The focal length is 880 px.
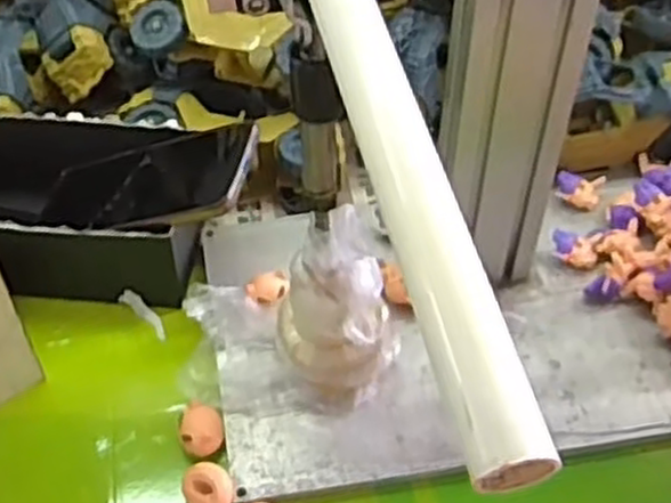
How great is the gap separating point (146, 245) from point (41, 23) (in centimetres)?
22.3

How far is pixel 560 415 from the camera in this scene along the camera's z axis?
20.34 inches

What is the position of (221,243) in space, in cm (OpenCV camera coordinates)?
(-7.8, -0.5, 59.8)

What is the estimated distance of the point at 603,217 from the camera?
1.985ft

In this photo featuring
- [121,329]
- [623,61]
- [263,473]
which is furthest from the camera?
[623,61]

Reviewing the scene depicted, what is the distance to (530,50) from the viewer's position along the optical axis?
1.435 feet

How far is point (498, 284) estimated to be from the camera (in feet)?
1.861

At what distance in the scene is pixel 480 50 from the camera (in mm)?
429

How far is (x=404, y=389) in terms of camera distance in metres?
0.526

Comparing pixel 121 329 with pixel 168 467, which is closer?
pixel 168 467

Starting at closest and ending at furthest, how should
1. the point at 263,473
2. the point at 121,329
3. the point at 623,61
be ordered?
the point at 263,473 < the point at 121,329 < the point at 623,61

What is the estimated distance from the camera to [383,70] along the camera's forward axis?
26.8 centimetres

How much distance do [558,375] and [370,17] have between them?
0.318 metres

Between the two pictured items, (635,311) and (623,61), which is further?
(623,61)

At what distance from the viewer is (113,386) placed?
534mm

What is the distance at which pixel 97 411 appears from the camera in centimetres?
52.3

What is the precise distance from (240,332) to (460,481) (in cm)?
15.4

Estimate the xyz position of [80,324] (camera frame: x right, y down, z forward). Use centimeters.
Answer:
(-16.4, 4.7, 55.8)

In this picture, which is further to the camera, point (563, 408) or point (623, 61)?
point (623, 61)

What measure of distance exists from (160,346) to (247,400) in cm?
7.2

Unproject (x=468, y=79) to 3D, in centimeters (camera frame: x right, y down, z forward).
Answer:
(6.6, -8.6, 44.3)

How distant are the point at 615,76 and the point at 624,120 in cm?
3.4

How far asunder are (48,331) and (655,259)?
1.262 ft
